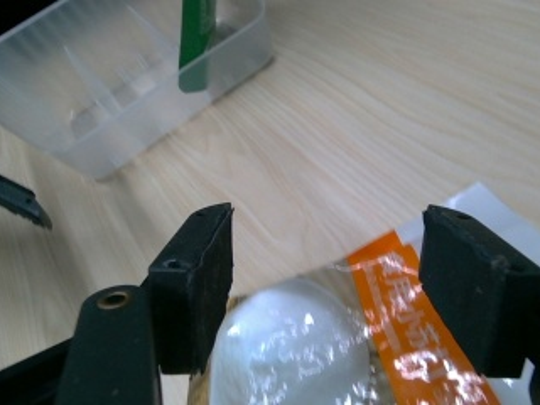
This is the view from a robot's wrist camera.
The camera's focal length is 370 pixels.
How far is the spot at (x=353, y=70) to the spot at (x=480, y=286) in inches?
I get 11 inches.
How far is the spot at (x=0, y=48) to the spot at (x=75, y=159) in inches?
I get 6 inches.
How far is the spot at (x=162, y=272) to the spot at (x=390, y=97) in inches?
I get 11 inches.
between the spot at (x=259, y=334) and the spot at (x=162, y=272) which is further from camera
Farther: the spot at (x=259, y=334)
Depth of the spot at (x=480, y=286) from the viewer in inches?
It's about 3 inches away.
quick q: the spot at (x=353, y=70) under 20 inches from the cam? (yes/no)
yes
What distance is the spot at (x=75, y=159) from the camera at in inches?
About 12 inches.
